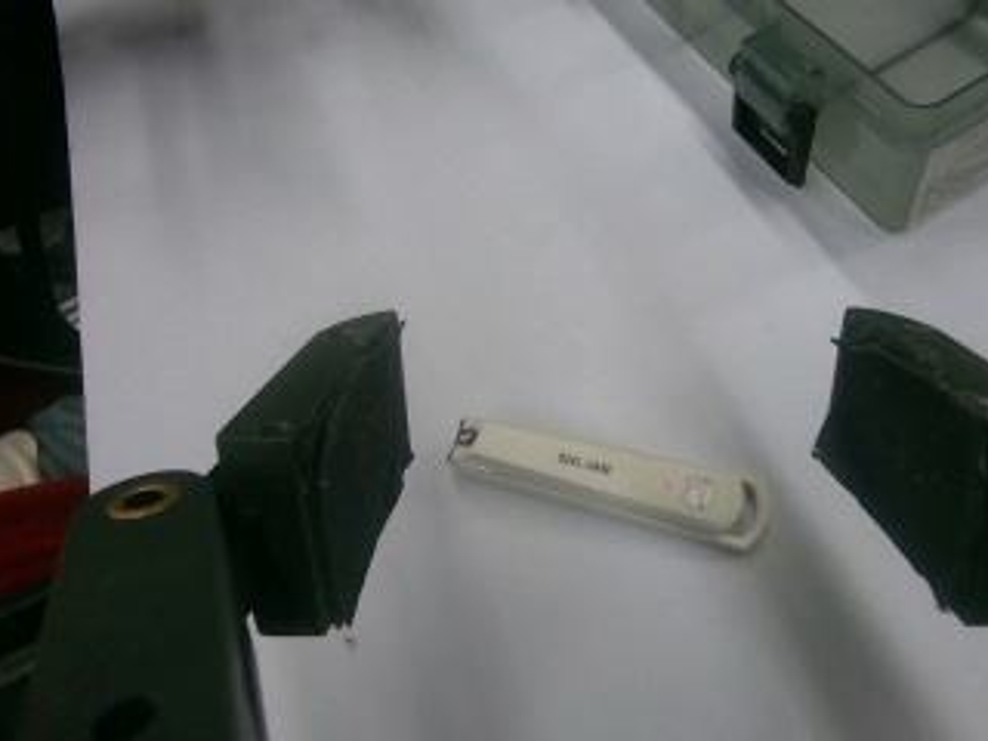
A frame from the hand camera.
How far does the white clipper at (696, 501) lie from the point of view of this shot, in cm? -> The white clipper at (696, 501) sits about 13.4 centimetres away.
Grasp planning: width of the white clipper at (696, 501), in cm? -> Just about 1.4 centimetres.
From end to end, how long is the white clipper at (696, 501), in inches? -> 2.7 inches end to end.
